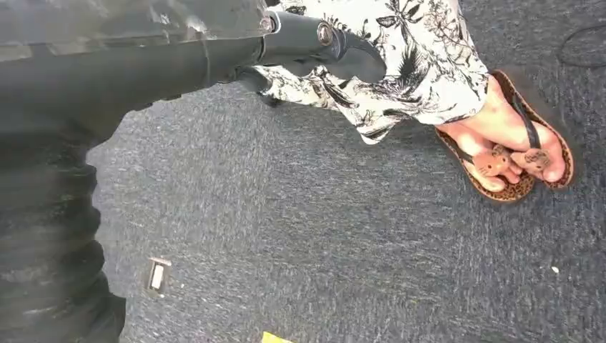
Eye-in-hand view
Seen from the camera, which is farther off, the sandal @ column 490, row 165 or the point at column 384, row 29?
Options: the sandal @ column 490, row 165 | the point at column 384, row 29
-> the sandal @ column 490, row 165
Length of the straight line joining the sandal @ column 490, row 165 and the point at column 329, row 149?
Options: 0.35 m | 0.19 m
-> 0.35 m
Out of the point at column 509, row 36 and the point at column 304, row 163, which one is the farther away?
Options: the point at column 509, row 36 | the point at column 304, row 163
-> the point at column 304, row 163
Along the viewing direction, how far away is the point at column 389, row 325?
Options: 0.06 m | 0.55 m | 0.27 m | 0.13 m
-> 0.55 m
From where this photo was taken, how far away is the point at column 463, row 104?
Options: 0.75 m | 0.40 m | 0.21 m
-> 0.40 m
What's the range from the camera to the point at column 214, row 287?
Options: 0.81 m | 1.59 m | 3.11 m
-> 0.81 m
